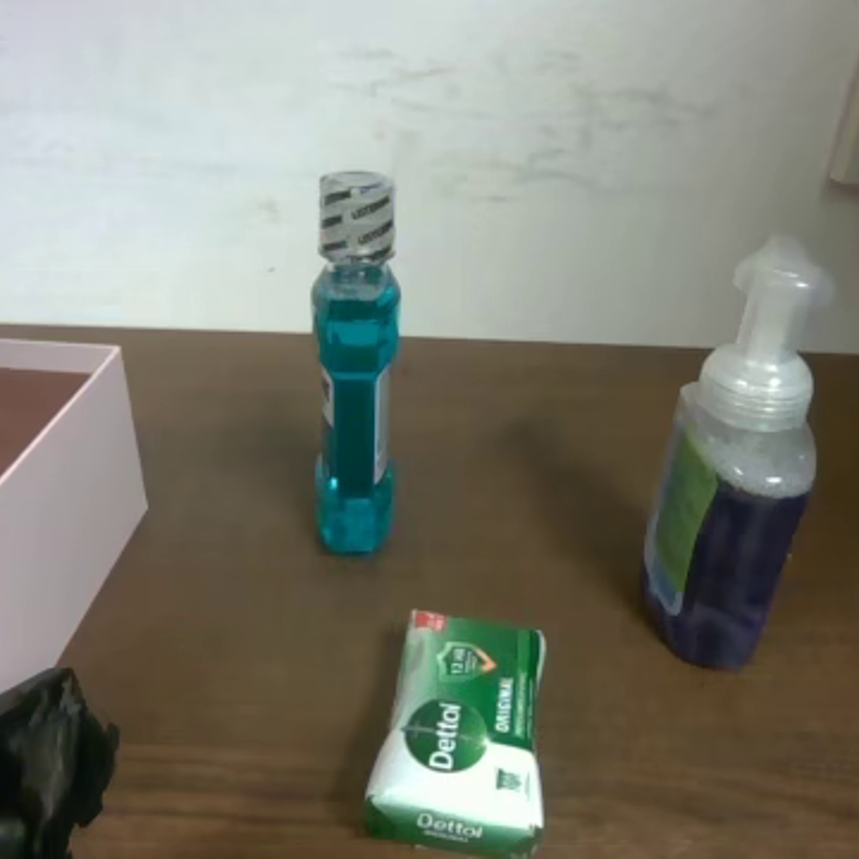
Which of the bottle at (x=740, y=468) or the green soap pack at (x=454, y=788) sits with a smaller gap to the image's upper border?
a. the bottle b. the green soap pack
a.
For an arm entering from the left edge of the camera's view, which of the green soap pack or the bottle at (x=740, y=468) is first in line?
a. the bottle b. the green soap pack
b.
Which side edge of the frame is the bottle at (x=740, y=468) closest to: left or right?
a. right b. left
a.
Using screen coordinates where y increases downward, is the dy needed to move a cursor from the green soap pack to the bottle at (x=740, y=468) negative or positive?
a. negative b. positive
a.
